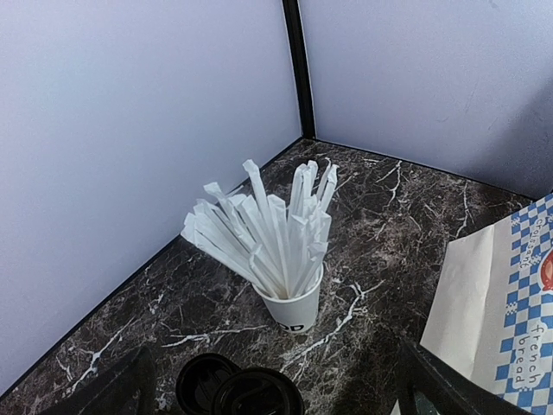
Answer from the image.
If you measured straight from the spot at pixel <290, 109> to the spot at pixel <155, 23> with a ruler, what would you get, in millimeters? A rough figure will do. Roughly 472 mm in a straight line.
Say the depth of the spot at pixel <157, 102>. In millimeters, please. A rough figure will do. About 504 mm.
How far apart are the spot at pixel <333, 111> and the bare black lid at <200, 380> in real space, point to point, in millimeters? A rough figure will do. roughly 758 mm
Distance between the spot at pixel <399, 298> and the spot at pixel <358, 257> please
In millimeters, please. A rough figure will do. I'd say 106 mm.
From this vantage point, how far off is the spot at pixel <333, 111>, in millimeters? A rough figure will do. It's about 825 mm away.
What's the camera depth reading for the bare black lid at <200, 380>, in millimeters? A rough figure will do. Looks like 334 mm.
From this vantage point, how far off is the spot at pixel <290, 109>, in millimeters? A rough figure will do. Around 825 mm.
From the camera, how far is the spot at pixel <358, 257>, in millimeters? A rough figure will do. The spot at pixel <358, 257> sits about 485 mm away.
